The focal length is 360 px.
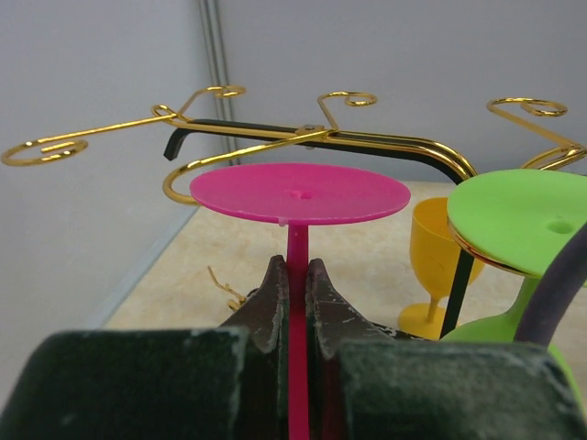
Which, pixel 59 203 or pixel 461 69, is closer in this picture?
pixel 59 203

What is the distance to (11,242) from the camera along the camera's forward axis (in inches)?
14.91

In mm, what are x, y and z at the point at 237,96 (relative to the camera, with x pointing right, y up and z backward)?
(-141, 286, -826)

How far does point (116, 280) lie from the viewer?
0.537 m

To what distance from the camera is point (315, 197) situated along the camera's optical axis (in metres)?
0.122

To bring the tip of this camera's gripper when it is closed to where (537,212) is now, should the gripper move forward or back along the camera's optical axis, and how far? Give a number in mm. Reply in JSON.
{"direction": "back", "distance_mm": 20}

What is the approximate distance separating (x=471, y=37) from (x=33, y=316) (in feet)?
2.704

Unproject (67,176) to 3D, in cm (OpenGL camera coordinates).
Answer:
(-28.7, 5.5, -44.1)

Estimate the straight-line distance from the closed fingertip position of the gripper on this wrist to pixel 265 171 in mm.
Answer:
41

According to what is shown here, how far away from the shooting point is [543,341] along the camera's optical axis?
9.8cm

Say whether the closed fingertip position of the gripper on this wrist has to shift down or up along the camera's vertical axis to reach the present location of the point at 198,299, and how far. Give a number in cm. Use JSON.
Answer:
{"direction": "down", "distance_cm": 9.4}

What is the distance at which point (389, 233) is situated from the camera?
24.77 inches

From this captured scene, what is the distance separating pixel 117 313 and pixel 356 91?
0.616 m

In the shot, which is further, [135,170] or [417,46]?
[417,46]

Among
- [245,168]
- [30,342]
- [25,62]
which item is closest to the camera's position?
[245,168]

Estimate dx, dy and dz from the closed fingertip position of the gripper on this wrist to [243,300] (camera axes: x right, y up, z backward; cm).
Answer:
(-7.5, -8.8, -33.4)

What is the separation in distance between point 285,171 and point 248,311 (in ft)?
0.232

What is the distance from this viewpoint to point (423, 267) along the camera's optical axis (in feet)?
1.235

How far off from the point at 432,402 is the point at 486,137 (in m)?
0.852

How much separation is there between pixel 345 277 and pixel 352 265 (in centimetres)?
3.0

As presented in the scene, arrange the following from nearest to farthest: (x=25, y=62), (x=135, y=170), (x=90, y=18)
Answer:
1. (x=25, y=62)
2. (x=90, y=18)
3. (x=135, y=170)

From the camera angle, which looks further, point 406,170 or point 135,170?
point 406,170

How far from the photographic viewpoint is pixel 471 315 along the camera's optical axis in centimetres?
46.6

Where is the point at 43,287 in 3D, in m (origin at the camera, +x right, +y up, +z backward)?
(-0.301, -0.079, -0.419)

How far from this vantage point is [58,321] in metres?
0.442

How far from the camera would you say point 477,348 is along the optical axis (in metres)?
0.033

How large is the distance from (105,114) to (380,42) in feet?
1.712
